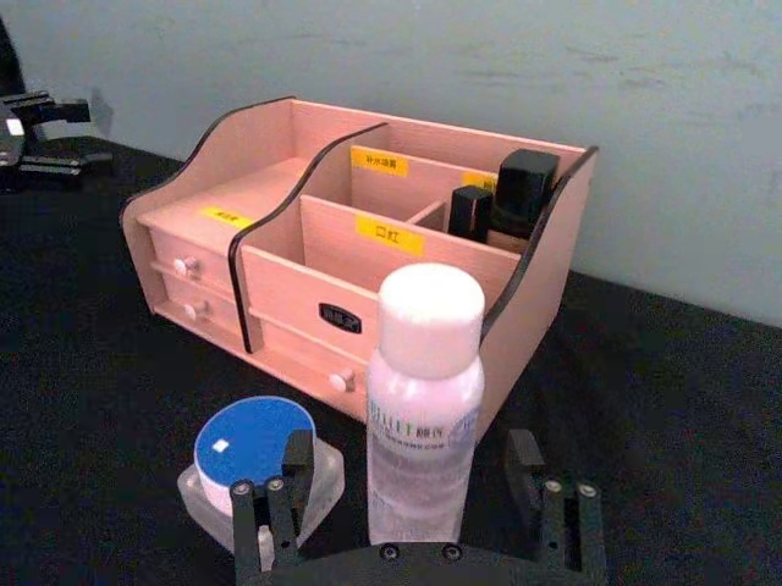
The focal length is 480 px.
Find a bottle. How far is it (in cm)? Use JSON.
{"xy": [424, 385], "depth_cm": 16.0}
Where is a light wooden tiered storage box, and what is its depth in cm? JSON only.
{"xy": [299, 200], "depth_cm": 33.0}
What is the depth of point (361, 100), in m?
0.508
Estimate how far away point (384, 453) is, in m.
0.181
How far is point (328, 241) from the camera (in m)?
0.332
